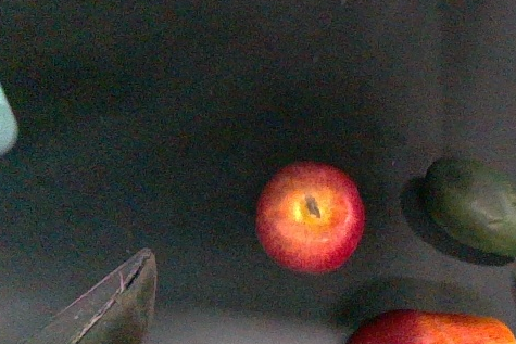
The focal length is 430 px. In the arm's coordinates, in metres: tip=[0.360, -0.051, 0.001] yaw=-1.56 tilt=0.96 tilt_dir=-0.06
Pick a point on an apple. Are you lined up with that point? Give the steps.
Apple: at (311, 209)
Where the gripper would land if it went straight down: (273, 334)
Offset right in the image ≈ 0.016 m
Offset up in the image ≈ 0.066 m
Image right, in the arm's axes = (cos(yaw), sin(yaw)) = (cos(-1.56), sin(-1.56)) = (0.011, -1.000)
Image up, in the arm's axes = (-sin(yaw), cos(yaw)) = (1.000, 0.011)
Move = offset right × image right + offset up × image up = 0.016 × (0.011, -1.000) + 0.066 × (1.000, 0.011) = (0.066, -0.015) m
Target = tip + move = (0.360, -0.051) + (0.066, -0.015) = (0.426, -0.066) m
Distance to move = √(0.066² + (-0.015)²) = 0.068 m
Lined up (within 0.02 m)? 0.068 ≥ 0.02, so no
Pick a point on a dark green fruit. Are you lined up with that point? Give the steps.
Dark green fruit: at (473, 201)
Where the gripper would land if it went straight down: (273, 334)
Offset right in the image ≈ 0.124 m
Offset up in the image ≈ 0.081 m
Image right, in the arm's axes = (cos(yaw), sin(yaw)) = (cos(-1.56), sin(-1.56)) = (0.011, -1.000)
Image up, in the arm's axes = (-sin(yaw), cos(yaw)) = (1.000, 0.011)
Move = offset right × image right + offset up × image up = 0.124 × (0.011, -1.000) + 0.081 × (1.000, 0.011) = (0.082, -0.123) m
Target = tip + move = (0.360, -0.051) + (0.082, -0.123) = (0.442, -0.174) m
Distance to move = √(0.082² + (-0.123)²) = 0.148 m
Lined up (within 0.02 m)? 0.148 ≥ 0.02, so no
